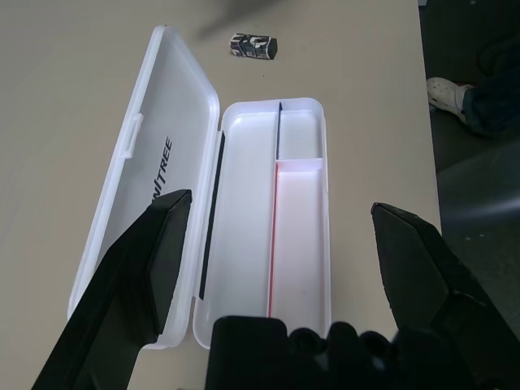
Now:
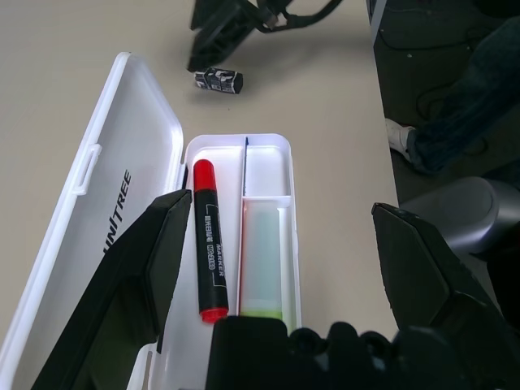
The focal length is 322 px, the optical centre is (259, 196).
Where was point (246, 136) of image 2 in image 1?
[280, 102]
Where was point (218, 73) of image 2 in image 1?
[252, 40]
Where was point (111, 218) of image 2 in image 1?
[156, 180]
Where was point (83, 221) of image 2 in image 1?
[131, 182]
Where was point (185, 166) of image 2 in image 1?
[222, 132]
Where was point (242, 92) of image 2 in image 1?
[276, 57]
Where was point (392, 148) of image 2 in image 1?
[444, 110]
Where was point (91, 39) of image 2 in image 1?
[133, 14]
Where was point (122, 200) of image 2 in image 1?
[164, 164]
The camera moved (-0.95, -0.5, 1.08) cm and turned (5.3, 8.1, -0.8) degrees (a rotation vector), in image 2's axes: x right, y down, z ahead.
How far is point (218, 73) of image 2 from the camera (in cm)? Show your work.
Match in image 1: (252, 40)
Lens distortion: small
Corrected for the turn = (252, 40) rotated by (-5.3, -8.1, 0.8) degrees = (209, 73)
Shift in x = 209 − 218 = -9 px, too small to triangulate
Estimated depth ≈ 31.2 cm
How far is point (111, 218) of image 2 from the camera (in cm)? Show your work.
Match in image 1: (156, 180)
Lens distortion: small
Corrected for the turn = (156, 180) rotated by (-5.3, -8.1, 0.8) degrees = (103, 208)
Shift in y = 208 − 218 = -10 px
Pixels from centre = 208 − 196 = 12 px
Depth = (focal length × move down − pixels from centre × move ahead) / shift = (322 × (-0.5) − 12 × 1.08) / (-10) = (-161 − 12.96) / (-10) = -173.96 / (-10) = 17.4 cm
